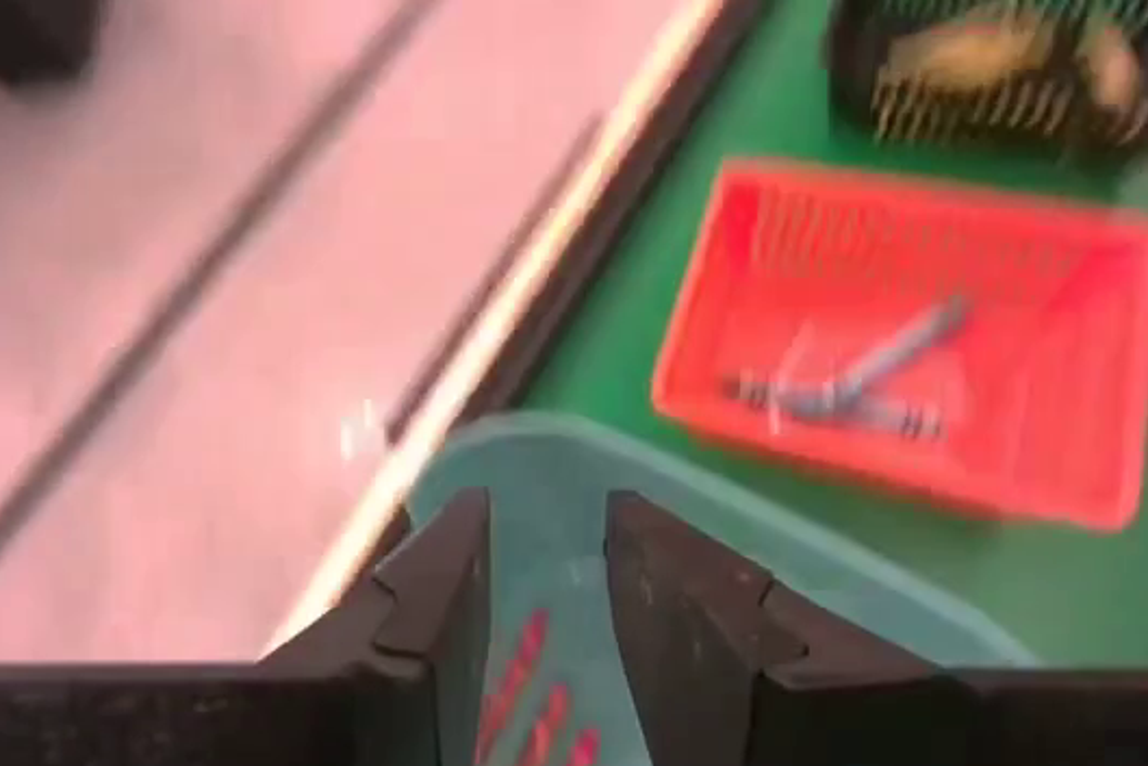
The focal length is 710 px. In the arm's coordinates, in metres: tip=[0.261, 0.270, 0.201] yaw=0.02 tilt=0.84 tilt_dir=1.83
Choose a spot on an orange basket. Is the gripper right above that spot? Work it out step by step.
Orange basket: pixel (914, 326)
Spot straight below the gripper: (642, 655)
Offset right in the image ≈ 0.128 m
Offset up in the image ≈ 0.125 m
Image right, in the arm's axes = (cos(yaw), sin(yaw)) = (cos(0.02), sin(0.02)) = (1.000, 0.020)
Image up, in the arm's axes = (-sin(yaw), cos(yaw)) = (-0.020, 1.000)
Move = offset right · image right + offset up · image up = 0.128 · (1.000, 0.020) + 0.125 · (-0.020, 1.000) = (0.126, 0.128) m
New position = tip + move = (0.261, 0.270) + (0.126, 0.128) = (0.387, 0.398) m
Length of the move = √(0.126² + 0.128²) = 0.180 m
Lined up (within 0.02 m)? 0.180 ≥ 0.02, so no
